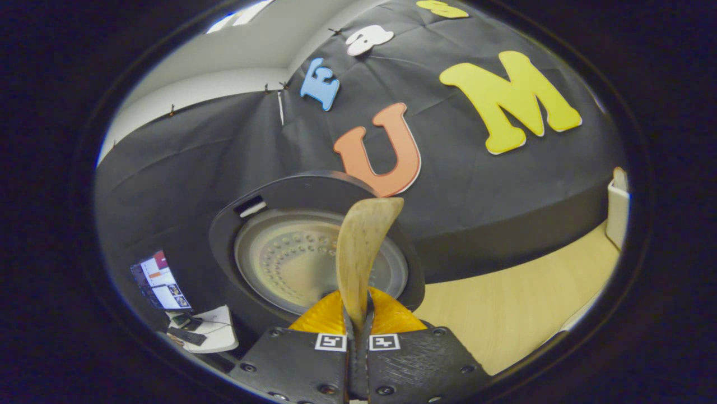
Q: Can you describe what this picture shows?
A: A fisheye view from a gripper holding a wooden utensil near a round, dark-rimmed object, with colorful letters on a black cloth backdrop and a monitor off to the left.
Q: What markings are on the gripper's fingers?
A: Each finger has a small black-and-white square marker on it.
Q: Report the depth value at the point at (355, 255). (in centimeters)
A: 9.5
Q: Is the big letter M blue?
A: No, it's yellow.
